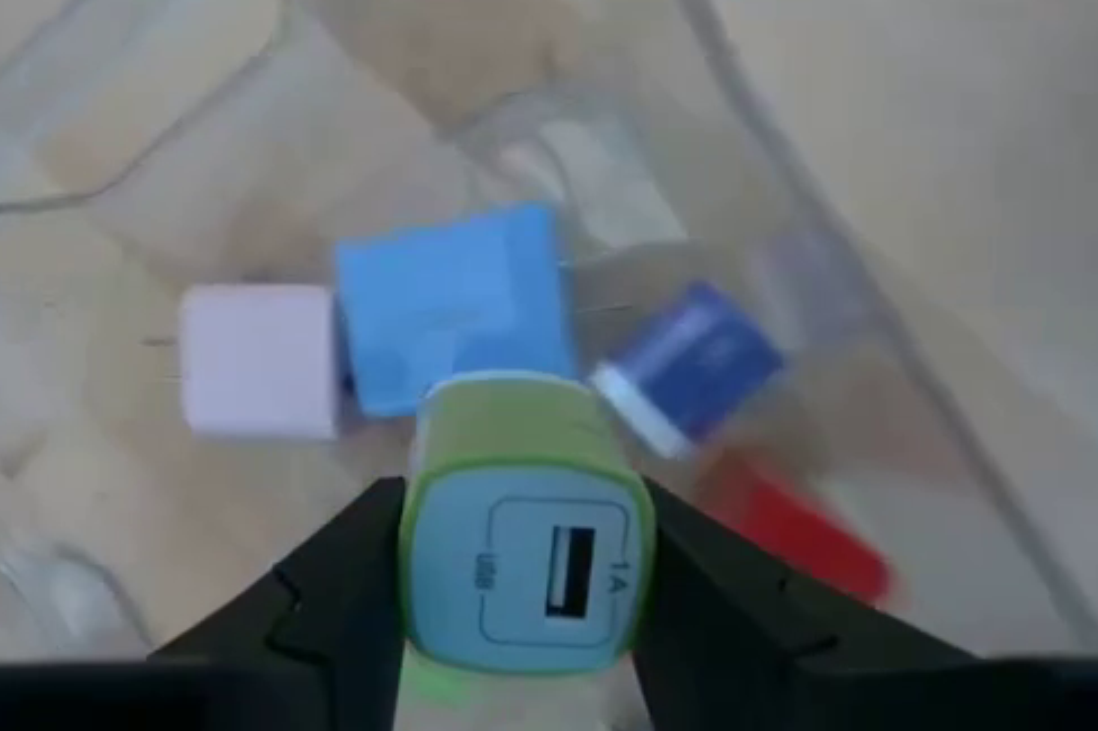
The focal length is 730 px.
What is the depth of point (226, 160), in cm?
22.1
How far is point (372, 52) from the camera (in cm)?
20.6
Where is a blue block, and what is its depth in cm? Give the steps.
Location: (457, 304)
Endpoints: (342, 335), (565, 287)
Size in the image = √((565 − 342)² + (335 − 287)²) = 228 px
Real size ≈ 5.6 cm
Depth = focal length × real size ÷ size in the image = 730 × 5.6 ÷ 228 = 17.9 cm
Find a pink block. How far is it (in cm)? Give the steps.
Location: (262, 358)
Endpoints: (261, 284), (261, 437)
Size in the image = 437 − 284 = 153 px
Real size ≈ 4.1 cm
Depth = focal length × real size ÷ size in the image = 730 × 4.1 ÷ 153 = 19.6 cm
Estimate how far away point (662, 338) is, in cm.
16.8
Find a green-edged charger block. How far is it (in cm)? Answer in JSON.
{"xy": [525, 549], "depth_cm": 8.2}
